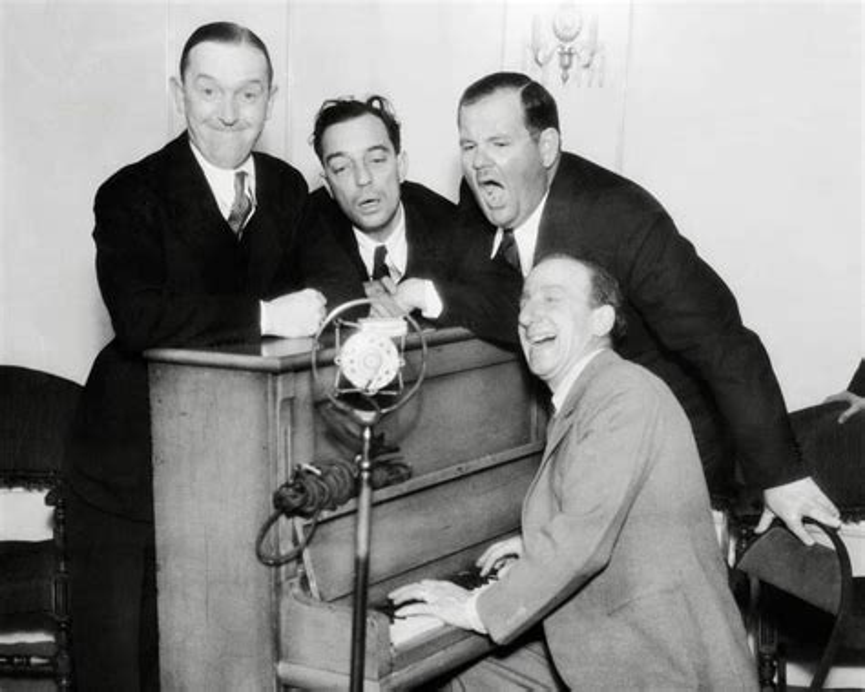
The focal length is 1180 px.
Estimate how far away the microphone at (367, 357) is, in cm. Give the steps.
Edge pixels: (370, 318), (370, 396)
Actual size across the line of sight ≈ 18.8 cm
Size in pixels = 396 − 318 = 78 px
Depth = focal length × actual size ÷ size in pixels = 1180 × 18.8 ÷ 78 = 284.4 cm
